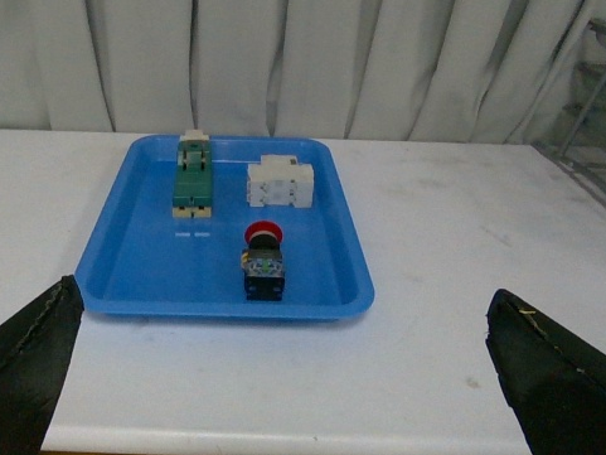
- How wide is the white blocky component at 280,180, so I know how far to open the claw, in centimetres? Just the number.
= 7.5
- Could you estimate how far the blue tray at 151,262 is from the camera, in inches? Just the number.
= 20.0
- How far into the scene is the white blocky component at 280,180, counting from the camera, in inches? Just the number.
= 22.8
